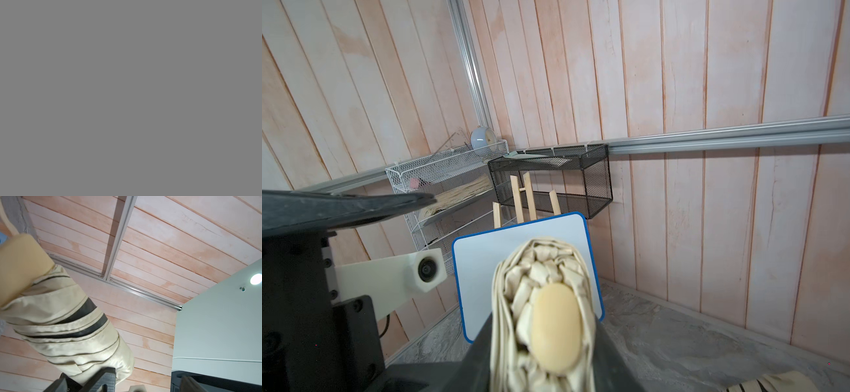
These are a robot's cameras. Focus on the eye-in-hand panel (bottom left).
**How far would my fingertips travel in a straight line to get to the cream folded umbrella at x=63, y=322? Reply in plain English.**
Distance from the fingertips to the cream folded umbrella at x=63, y=322: 6.4 centimetres.

